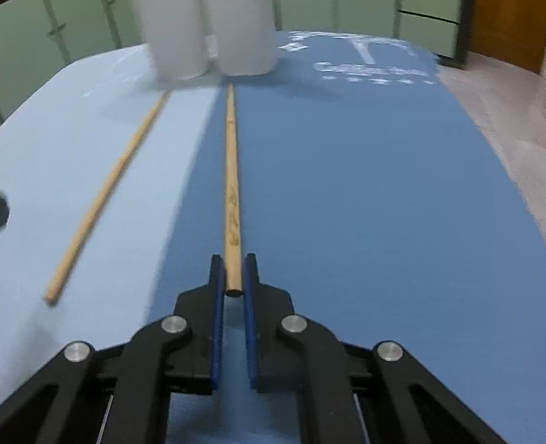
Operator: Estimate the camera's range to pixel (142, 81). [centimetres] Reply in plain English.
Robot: By my estimate, pixel (142, 81) is 32.0 cm from the camera.
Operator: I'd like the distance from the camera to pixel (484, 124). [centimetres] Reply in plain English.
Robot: Pixel (484, 124) sits 113.0 cm from the camera.
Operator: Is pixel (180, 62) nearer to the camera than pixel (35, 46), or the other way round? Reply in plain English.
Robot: Of pixel (35, 46) and pixel (180, 62), the one in front from the camera's view is pixel (180, 62).
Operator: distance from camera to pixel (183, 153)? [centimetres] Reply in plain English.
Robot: The camera's distance to pixel (183, 153) comes out to 22.2 cm.
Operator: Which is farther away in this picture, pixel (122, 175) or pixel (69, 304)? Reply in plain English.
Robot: Of the two, pixel (122, 175) and pixel (69, 304), the farther is pixel (122, 175).
